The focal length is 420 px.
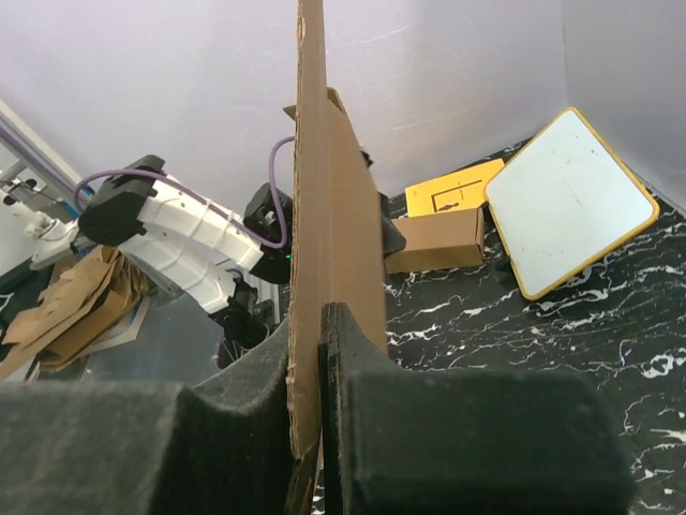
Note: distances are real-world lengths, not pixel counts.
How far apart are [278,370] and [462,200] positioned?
0.828 m

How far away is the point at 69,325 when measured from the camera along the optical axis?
0.945m

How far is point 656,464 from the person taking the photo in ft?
0.099

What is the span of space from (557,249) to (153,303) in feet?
3.088

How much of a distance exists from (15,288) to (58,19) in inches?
46.98

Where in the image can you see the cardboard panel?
(327, 215)

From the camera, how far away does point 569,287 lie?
2.135ft

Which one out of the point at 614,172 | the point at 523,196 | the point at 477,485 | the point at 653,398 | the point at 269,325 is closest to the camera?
the point at 477,485

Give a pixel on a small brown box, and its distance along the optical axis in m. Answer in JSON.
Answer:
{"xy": [434, 241], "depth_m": 0.759}

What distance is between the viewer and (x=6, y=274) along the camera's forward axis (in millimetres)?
1601

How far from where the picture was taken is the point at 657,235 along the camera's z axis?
650 mm

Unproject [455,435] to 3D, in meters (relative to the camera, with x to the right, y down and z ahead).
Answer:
(0.008, 0.013, 0.031)

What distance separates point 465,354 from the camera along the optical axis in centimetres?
64.5

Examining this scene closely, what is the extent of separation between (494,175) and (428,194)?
0.141 metres

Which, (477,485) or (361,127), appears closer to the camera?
(477,485)

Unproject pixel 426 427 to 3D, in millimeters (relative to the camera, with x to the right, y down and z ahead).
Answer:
(6, 13, 32)

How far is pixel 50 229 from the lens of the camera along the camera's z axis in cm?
141.0

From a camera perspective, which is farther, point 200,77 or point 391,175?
point 391,175

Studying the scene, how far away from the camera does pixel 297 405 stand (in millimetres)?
84
